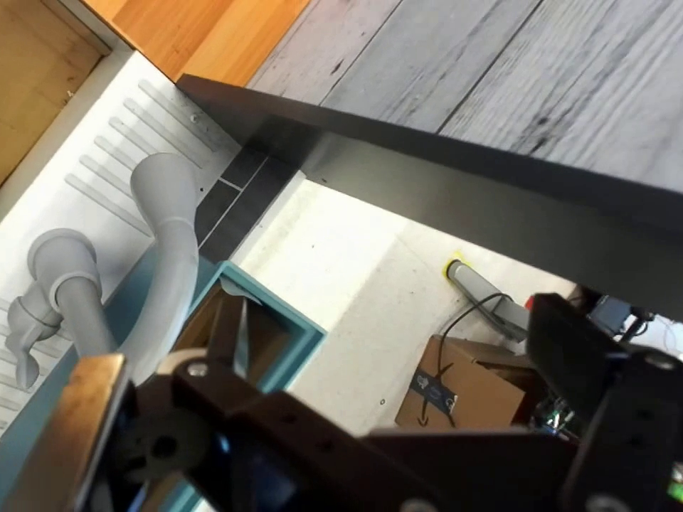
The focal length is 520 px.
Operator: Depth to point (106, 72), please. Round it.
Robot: 16 in.
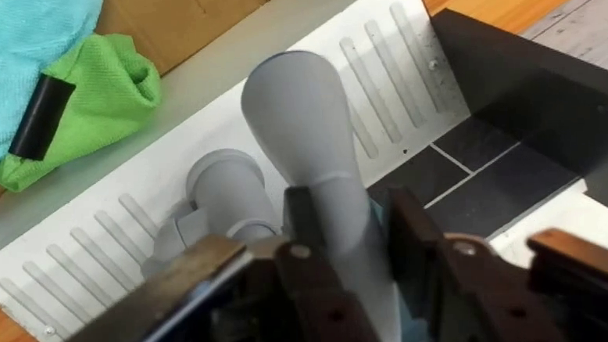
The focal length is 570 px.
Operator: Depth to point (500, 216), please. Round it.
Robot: 13 in.
